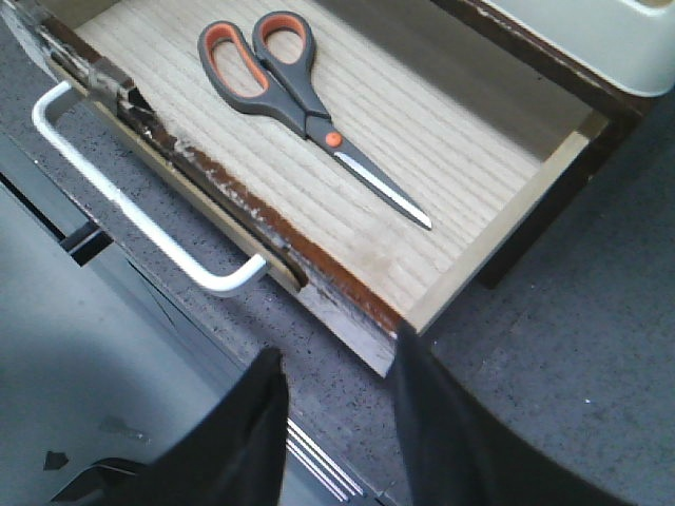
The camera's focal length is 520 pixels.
Question: Find the scissors. Give the pixel, then the depth in millimeters.
Answer: [290, 91], 327 mm

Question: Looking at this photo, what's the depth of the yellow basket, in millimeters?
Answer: No yellow basket in this image

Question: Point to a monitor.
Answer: Can't see any monitor

